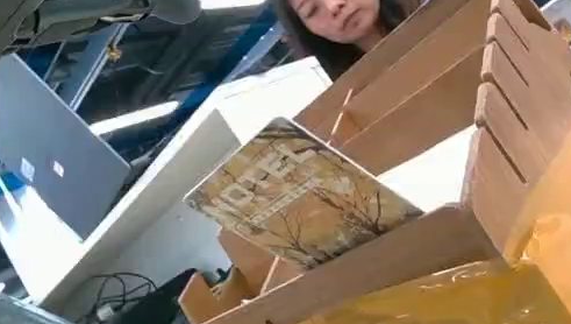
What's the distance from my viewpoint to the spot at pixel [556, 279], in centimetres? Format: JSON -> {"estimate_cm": 11.3}
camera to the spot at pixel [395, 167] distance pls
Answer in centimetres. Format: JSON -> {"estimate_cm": 20.5}
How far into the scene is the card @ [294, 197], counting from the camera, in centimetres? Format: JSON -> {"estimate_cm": 13.0}
